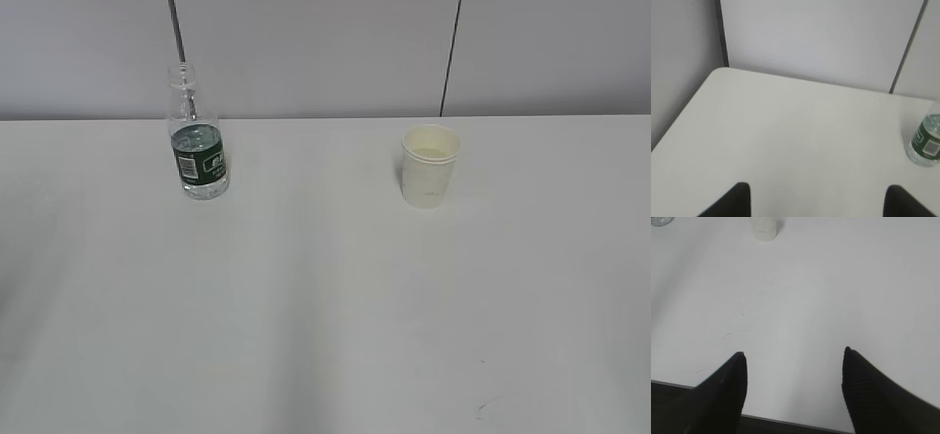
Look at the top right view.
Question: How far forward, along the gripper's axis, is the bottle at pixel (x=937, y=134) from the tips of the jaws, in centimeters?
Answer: 30.4 centimeters.

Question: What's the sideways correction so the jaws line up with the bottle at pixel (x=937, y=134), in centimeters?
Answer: 19.2 centimeters right.

